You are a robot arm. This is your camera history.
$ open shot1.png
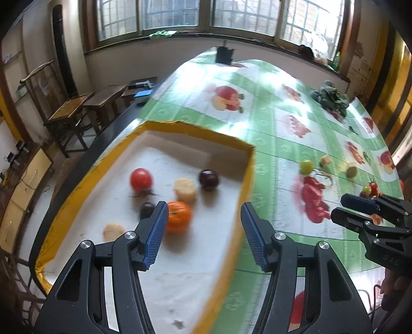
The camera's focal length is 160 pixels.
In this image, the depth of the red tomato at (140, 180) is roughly 18.1 cm.
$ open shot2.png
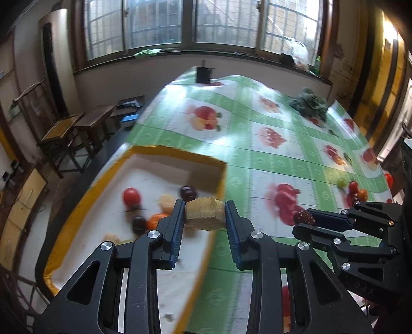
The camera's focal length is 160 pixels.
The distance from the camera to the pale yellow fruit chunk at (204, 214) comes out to 10.3 cm.
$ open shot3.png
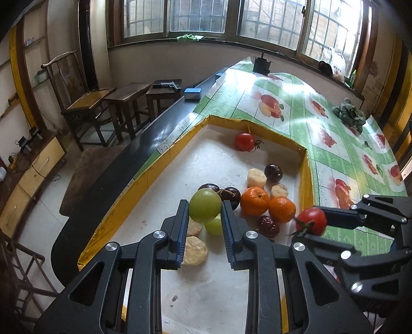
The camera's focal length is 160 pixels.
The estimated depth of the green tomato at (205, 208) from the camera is 11.0 cm.
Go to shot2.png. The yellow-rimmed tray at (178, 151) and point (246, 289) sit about 23.7 cm from each other.
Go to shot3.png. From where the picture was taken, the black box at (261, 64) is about 44.0 cm away.
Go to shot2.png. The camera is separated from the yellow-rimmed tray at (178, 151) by 26.7 cm.
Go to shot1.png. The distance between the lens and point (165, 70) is 123.1 cm.
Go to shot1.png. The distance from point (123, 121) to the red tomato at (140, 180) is 19.6 cm.
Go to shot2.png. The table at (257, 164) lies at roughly 31.4 cm from the camera.
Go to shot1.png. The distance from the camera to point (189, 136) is 24.3 cm.
